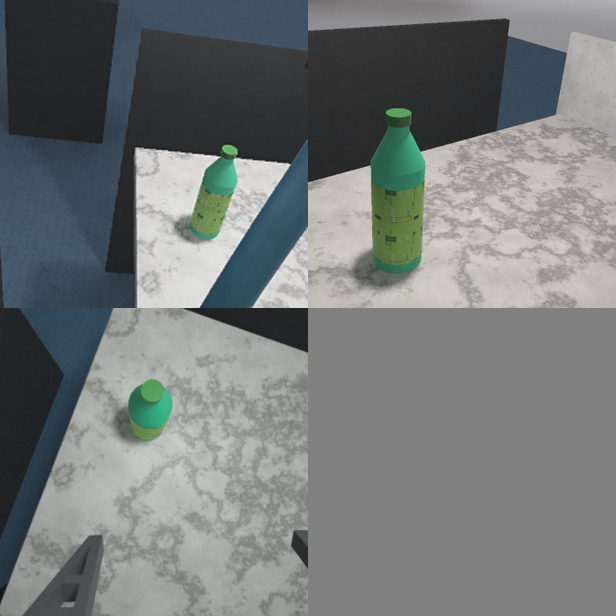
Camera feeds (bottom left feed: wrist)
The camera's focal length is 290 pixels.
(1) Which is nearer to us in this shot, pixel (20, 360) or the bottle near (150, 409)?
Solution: The bottle near (150, 409)
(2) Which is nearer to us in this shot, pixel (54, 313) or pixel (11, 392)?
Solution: Pixel (11, 392)
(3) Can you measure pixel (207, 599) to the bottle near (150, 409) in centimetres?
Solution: About 39.8cm
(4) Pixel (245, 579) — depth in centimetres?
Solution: About 58.3cm
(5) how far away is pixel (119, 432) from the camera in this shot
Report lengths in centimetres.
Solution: About 59.1cm
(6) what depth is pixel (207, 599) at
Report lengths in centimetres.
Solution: About 57.6cm
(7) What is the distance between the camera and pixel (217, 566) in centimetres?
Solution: About 58.2cm
